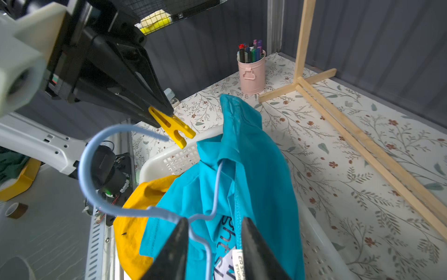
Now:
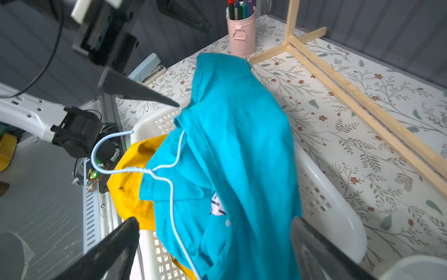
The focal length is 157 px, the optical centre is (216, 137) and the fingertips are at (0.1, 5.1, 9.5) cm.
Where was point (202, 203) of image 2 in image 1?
[200, 265]
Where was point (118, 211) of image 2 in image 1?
[119, 258]
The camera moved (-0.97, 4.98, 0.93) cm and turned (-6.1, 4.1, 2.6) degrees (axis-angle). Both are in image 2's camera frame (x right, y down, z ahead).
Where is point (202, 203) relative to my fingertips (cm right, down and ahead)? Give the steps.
In image 1: (200, 265)
Lens distortion: small, but non-square pixels can throw off triangulation
Depth by eye ≈ 19.6 cm
Right of the camera ≈ -1.8 cm
Down from the camera ≈ 7.7 cm
From the fingertips = (right, down, depth) - fingertips = (-1.8, 7.7, 19.6) - (0.1, 5.1, 9.5) = (-1.9, 2.6, 10.1) cm
Between the fingers? no
